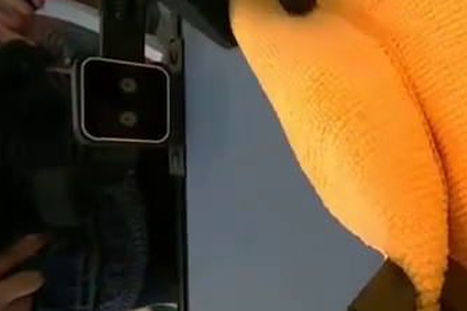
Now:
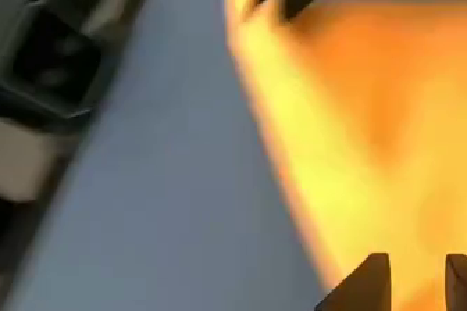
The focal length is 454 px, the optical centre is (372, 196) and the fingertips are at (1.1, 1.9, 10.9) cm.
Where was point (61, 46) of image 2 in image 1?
[126, 87]
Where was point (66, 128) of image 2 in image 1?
[171, 152]
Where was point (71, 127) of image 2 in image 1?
[172, 153]
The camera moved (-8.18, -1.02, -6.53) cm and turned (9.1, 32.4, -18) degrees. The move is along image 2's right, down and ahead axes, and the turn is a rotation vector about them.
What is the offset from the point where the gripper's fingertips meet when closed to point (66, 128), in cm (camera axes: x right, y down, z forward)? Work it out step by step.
Same point in image 1: (171, 152)
Lens distortion: small
With the camera's turn undone = (171, 152) rotated by (-9.1, -32.4, 18) degrees = (-256, 69)
Shift in x = -256 - 66 = -322 px
Pixels from centre = -256 - 372 = -628 px
Depth = (focal length * move right - pixels from centre * move ahead) / shift = (454 * (-8.18) - (-628) * (-6.53)) / (-322) = (-3713.72 - 4100.84) / (-322) = -7814.56 / (-322) = 24.3 cm
Right of the camera ≈ -16.6 cm
Down from the camera ≈ -3.7 cm
Offset = (right, down, depth) - fingertips = (-16.6, -3.7, 24.3) - (1.1, 1.9, 10.9) = (-17.7, -5.6, 13.4) cm
If I closed now, would that point be between the fingertips? no
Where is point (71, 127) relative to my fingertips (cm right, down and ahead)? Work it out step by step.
Same point in image 1: (172, 153)
Lens distortion: small
With the camera's turn undone = (172, 153) rotated by (-9.1, -32.4, 18) degrees = (-255, 71)
Shift in x = -255 - 71 = -326 px
Pixels from centre = -255 - 372 = -627 px
Depth = (focal length * move right - pixels from centre * move ahead) / shift = (454 * (-8.18) - (-627) * (-6.53)) / (-326) = (-3713.72 - 4094.31) / (-326) = -7808.03 / (-326) = 24.0 cm
Right of the camera ≈ -16.1 cm
Down from the camera ≈ -3.7 cm
Offset = (right, down, depth) - fingertips = (-16.1, -3.7, 24.0) - (1.1, 1.9, 10.9) = (-17.2, -5.6, 13.1) cm
If I closed now, would that point be between the fingertips? no
